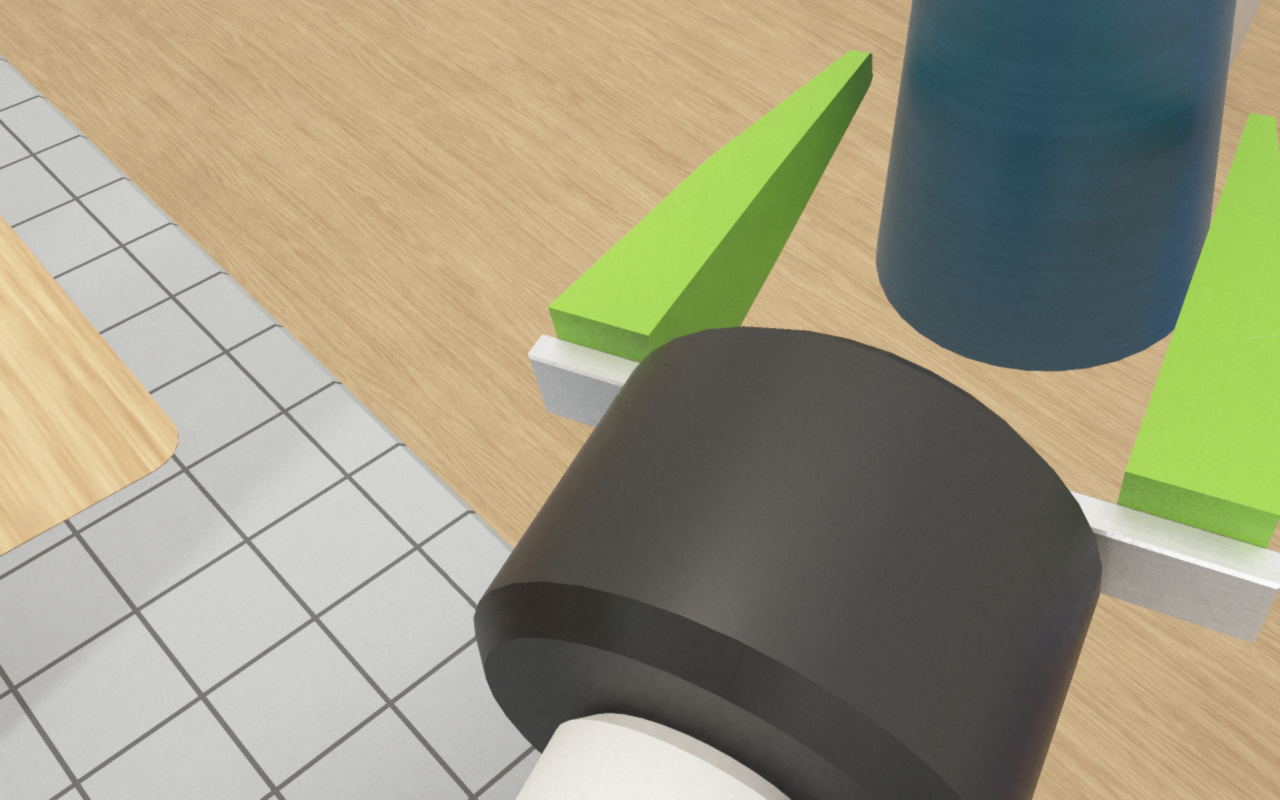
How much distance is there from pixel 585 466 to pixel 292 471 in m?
0.14

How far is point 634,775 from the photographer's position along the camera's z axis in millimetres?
142

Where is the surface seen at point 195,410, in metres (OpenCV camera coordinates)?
(-0.112, 0.003, 0.298)

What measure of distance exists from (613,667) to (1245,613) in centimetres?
9.2

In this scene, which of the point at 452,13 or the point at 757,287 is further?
the point at 452,13

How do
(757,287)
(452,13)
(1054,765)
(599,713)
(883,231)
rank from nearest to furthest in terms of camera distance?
(599,713) → (757,287) → (883,231) → (1054,765) → (452,13)

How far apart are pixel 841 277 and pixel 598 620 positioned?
48.39 inches

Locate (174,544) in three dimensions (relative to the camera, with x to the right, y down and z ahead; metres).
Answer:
(-0.107, 0.033, 0.271)

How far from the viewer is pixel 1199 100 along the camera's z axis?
226 millimetres

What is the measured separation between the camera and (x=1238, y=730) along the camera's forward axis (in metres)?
0.99

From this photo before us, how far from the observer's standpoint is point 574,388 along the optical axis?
0.21 meters

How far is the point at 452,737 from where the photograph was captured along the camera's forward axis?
243 millimetres

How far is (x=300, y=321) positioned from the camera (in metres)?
1.25

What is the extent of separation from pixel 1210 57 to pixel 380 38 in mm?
1530

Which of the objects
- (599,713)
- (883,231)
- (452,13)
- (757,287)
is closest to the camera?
(599,713)

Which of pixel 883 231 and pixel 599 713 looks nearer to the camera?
pixel 599 713

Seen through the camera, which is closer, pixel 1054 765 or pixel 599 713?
pixel 599 713

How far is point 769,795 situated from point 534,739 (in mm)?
51

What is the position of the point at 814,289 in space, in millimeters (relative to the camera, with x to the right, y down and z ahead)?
(195, -124, 1320)

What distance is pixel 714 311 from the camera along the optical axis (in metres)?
0.22

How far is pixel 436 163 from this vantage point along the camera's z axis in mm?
1440

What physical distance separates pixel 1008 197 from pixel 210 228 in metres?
1.25

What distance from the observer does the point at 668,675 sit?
5.33 inches
